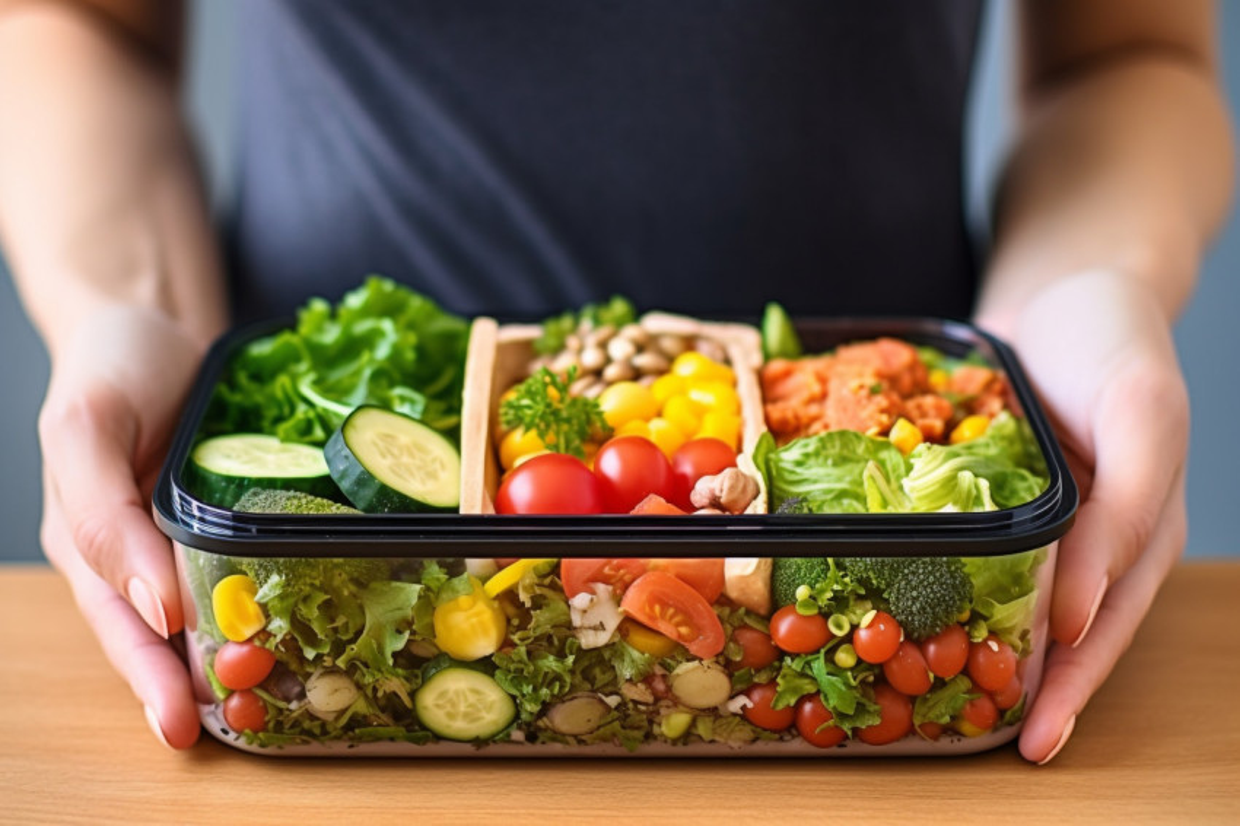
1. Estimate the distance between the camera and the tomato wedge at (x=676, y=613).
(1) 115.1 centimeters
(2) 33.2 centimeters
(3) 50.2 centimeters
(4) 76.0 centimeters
(3) 50.2 centimeters
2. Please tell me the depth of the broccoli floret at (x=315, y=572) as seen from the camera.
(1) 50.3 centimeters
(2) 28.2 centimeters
(1) 50.3 centimeters
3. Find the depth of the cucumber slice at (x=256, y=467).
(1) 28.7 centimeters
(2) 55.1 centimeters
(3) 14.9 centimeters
(2) 55.1 centimeters
